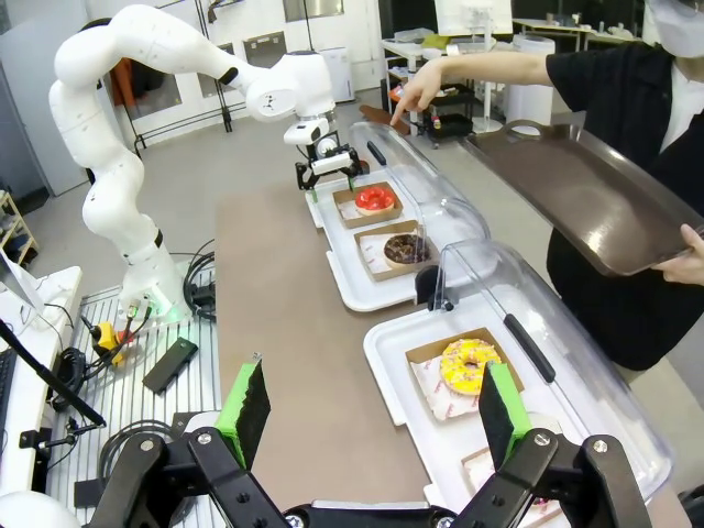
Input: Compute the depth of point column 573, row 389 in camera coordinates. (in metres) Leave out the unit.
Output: 0.540
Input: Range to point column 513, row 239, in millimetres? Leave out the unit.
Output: 2144
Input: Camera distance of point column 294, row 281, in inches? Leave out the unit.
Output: 31.3
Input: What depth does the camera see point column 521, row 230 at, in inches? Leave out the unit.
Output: 86.0
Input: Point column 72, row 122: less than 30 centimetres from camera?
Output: nope
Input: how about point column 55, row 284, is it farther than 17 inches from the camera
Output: yep
